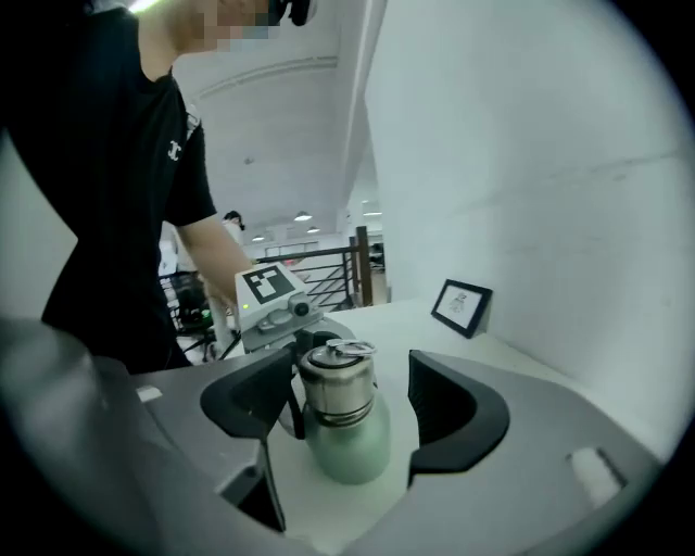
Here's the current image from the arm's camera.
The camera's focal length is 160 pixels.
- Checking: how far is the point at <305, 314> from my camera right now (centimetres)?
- 18.8 cm
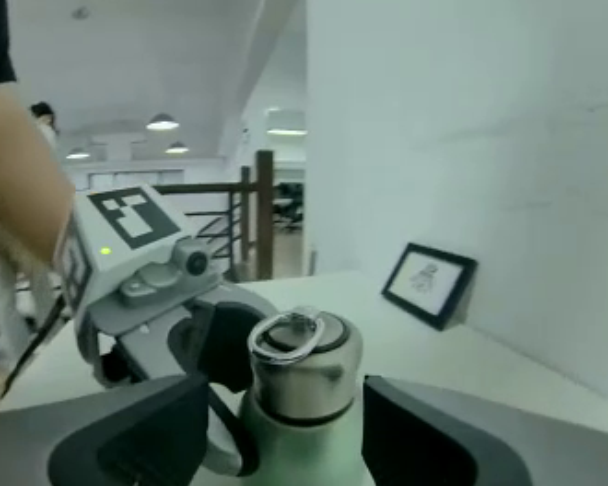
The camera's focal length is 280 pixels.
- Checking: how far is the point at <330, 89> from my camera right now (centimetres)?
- 77.0 cm
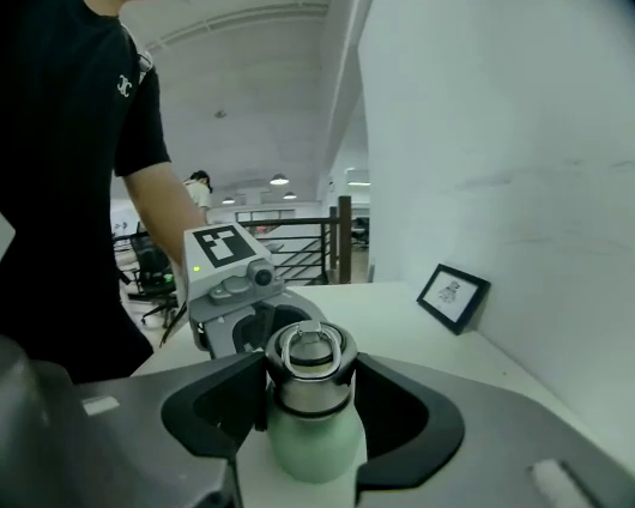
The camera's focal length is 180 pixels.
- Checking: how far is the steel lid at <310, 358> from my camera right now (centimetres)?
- 8.2 cm
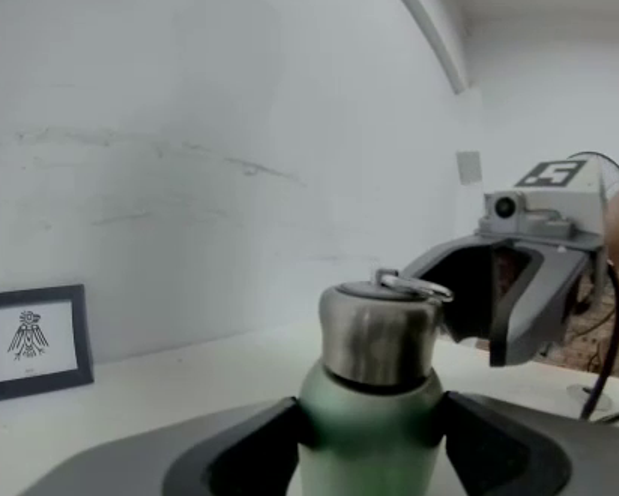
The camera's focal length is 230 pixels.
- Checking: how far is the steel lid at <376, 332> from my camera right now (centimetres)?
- 7.6 cm
